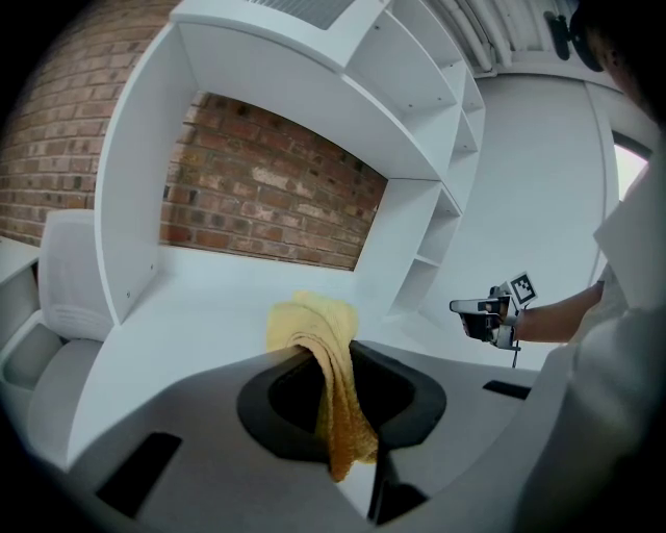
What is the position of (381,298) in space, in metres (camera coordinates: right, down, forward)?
(0.170, 0.120, 0.549)

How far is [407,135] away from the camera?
10.73 inches

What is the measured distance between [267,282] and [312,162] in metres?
0.439

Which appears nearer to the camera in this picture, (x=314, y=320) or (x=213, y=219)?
(x=314, y=320)

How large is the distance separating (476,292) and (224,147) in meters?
1.149

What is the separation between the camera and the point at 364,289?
61.7cm

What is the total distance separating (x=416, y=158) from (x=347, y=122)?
205 mm

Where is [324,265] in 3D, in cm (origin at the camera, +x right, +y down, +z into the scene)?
(-4.6, 0.4, 69.8)

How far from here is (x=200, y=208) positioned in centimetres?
37.4

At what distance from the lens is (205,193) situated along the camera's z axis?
14.37 inches

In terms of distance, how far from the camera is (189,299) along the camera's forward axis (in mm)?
287

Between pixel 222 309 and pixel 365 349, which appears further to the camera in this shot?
pixel 222 309

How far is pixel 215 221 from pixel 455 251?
1.056 meters

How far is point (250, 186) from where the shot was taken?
0.427m

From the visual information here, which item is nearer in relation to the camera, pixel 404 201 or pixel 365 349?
pixel 365 349

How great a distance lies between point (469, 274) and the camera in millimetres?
641

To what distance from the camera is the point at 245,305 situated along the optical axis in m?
0.355

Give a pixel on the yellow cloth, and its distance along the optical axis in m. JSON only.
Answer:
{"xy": [313, 326], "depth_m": 0.101}
